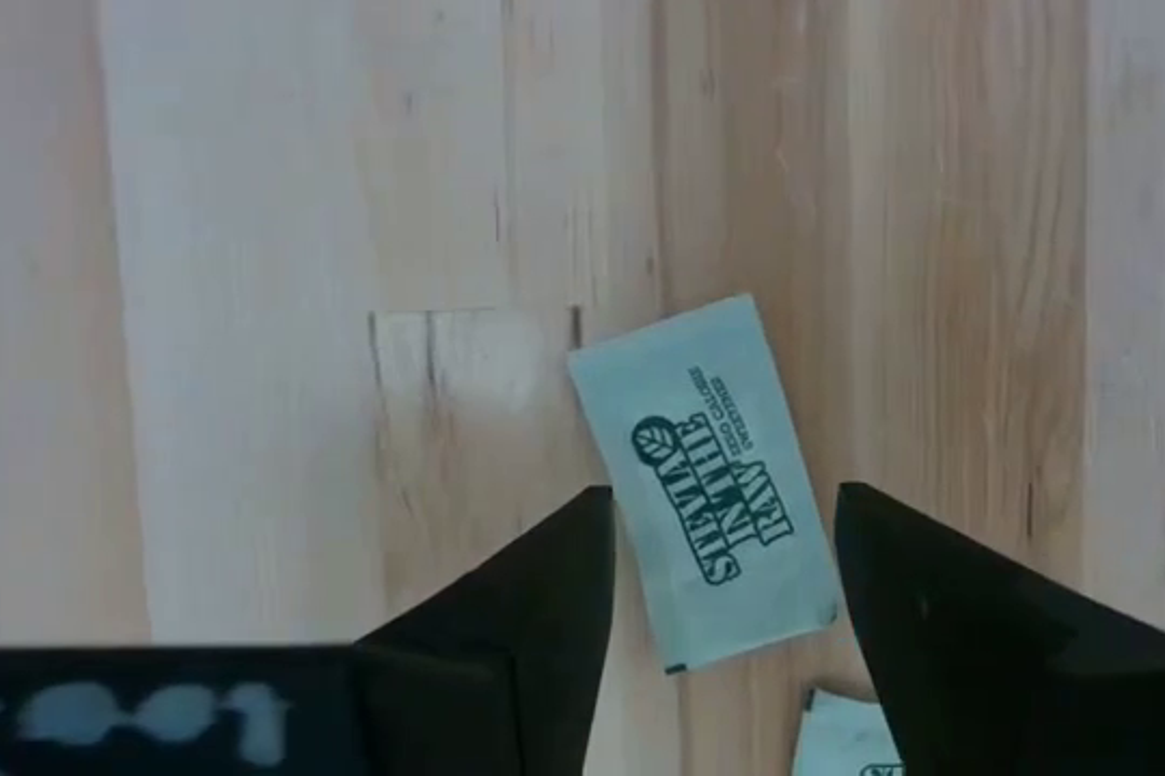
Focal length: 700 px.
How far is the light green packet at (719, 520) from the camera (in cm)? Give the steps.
Physical size ≈ 6.2 cm
Edge pixels: (659, 325), (759, 646)
Size in pixels = √((759 - 659)² + (646 - 325)²) = 336 px
Depth = focal length × physical size / size in pixels = 700 × 6.2 / 336 = 12.9 cm
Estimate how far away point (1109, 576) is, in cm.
13.1
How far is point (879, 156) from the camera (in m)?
0.125
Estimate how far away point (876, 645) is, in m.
0.092
